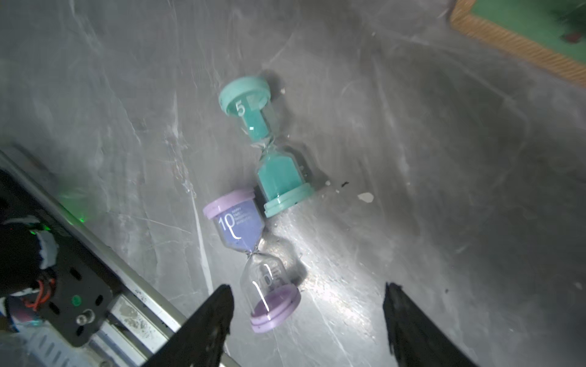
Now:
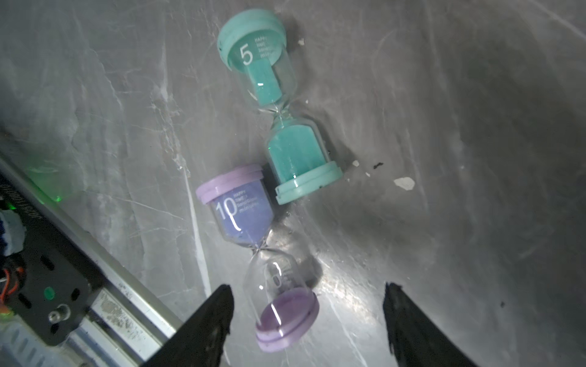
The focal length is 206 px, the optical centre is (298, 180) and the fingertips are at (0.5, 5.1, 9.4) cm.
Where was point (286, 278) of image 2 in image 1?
[275, 277]
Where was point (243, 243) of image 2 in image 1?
[239, 248]
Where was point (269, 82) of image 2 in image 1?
[258, 125]
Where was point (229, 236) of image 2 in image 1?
[228, 243]
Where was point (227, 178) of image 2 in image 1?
[227, 198]
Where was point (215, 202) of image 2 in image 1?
[217, 218]
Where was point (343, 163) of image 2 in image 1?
[317, 183]
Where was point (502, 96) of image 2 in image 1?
[435, 129]
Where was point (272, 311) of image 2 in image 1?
[263, 302]
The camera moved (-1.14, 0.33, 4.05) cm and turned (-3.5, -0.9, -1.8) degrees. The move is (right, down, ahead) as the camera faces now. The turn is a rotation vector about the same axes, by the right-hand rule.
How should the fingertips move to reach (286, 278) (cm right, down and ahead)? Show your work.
Match in image 1: (275, 277)
Lens distortion: small
Corrected for the turn = (275, 277) rotated by (3.5, 0.9, 1.8) degrees = (276, 261)
Parallax in y = 261 - 278 = -17 px
Pixels from centre = 261 - 180 = 81 px
Depth = (focal length * move down - pixels from centre * move ahead) / parallax = (206 * 0.33 - 81 * 4.05) / (-17) = (67.98 - 328.05) / (-17) = -260.07 / (-17) = 15.3 cm
Right of the camera: about -0.9 cm
Down from the camera: about 6.8 cm
Offset = (right, down, depth) - fingertips = (-0.9, 6.8, 15.3) - (0.5, 5.1, 9.4) = (-1.4, 1.7, 5.9) cm
Between the fingers? no
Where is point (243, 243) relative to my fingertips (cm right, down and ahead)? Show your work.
Match in image 1: (239, 248)
Lens distortion: small, but non-square pixels can throw off triangulation
Depth: about 13.3 cm
Right of the camera: about -3.6 cm
Down from the camera: about 3.8 cm
Offset = (right, down, depth) - fingertips = (-3.6, 3.8, 13.3) - (0.5, 5.1, 9.4) = (-4.1, -1.3, 3.9) cm
Between the fingers? no
